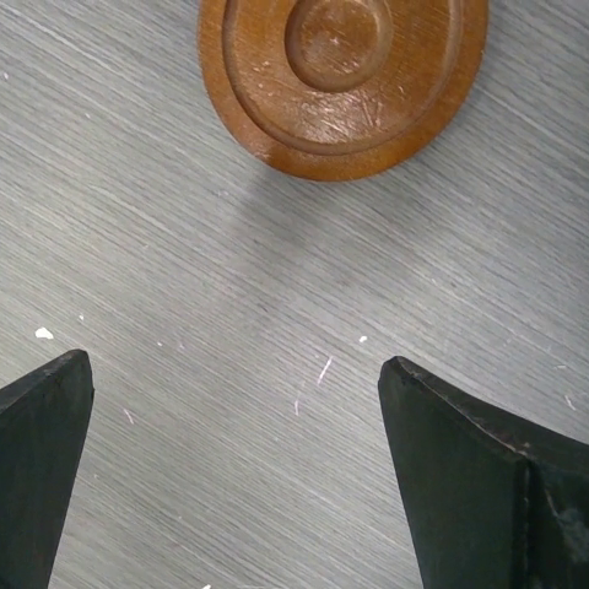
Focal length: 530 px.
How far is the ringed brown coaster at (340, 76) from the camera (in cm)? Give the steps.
Real span ≈ 10.1 cm
Opposite edges: (207, 90), (468, 90)
Span in the image = 468 - 207 = 261 px
Distance from the camera = focal length × real span / span in the image = 530 × 10.1 / 261 = 20.5 cm
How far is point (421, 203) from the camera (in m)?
0.23
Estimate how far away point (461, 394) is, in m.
0.11
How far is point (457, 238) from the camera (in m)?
0.23
